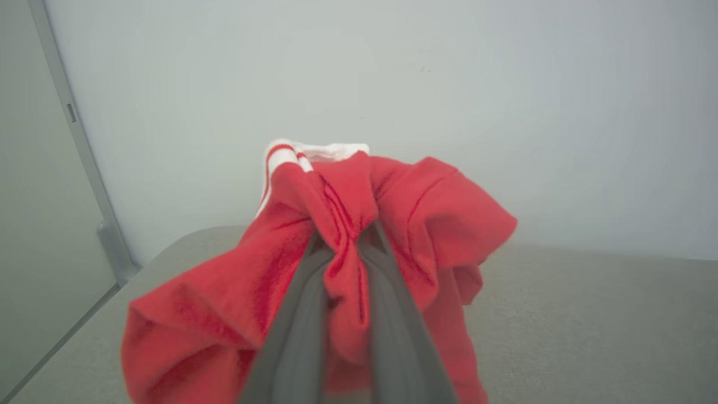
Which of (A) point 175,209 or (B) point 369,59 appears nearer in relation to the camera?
(B) point 369,59

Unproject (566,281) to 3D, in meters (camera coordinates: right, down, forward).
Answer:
(0.286, 0.121, 0.362)

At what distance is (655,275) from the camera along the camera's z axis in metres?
0.386

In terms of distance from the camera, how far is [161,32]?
0.494 meters

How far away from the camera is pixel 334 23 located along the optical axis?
467 mm

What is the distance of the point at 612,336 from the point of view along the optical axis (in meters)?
0.280

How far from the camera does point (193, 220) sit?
662 mm

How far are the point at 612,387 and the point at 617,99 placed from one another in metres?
0.487

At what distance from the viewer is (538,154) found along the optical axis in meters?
0.525

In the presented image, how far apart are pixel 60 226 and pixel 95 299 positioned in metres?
0.209

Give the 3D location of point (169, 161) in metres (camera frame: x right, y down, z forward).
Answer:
(-0.416, -0.072, 0.603)

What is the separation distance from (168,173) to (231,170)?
0.155 meters

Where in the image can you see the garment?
(392, 213)

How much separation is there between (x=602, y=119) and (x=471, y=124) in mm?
243

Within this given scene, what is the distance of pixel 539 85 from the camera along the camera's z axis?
0.476 m

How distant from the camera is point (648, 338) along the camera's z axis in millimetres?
278

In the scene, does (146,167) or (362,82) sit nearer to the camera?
(362,82)

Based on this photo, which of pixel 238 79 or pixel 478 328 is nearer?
pixel 478 328
